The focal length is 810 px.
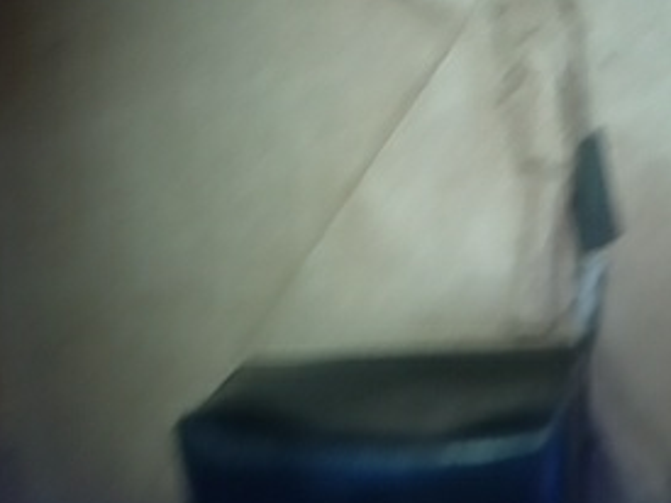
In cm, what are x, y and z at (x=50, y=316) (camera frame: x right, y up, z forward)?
(-4.6, -1.0, 13.2)

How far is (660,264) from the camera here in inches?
3.95

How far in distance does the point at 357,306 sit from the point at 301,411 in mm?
26

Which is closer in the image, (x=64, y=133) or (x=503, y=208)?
(x=503, y=208)

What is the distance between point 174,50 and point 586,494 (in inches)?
3.34

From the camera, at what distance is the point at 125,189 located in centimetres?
12.6

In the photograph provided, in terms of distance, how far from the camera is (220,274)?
0.12m

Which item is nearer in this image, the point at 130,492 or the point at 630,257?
the point at 630,257

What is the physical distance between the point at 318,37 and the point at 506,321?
0.05 meters

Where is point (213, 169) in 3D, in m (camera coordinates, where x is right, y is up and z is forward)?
(-0.018, 0.012, 0.121)

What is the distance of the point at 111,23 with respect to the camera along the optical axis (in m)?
0.13

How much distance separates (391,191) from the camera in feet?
0.36

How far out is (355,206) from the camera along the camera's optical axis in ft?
0.37

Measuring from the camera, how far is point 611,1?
101mm

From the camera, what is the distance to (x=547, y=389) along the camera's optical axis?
8.7 cm

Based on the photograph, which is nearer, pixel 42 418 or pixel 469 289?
pixel 469 289

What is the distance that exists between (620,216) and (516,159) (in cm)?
1.5

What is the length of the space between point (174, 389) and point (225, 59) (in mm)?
50

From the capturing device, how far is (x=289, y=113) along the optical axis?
0.12 meters

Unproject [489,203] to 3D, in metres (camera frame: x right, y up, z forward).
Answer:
(0.020, 0.006, 0.106)

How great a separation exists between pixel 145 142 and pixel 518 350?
6.3 cm
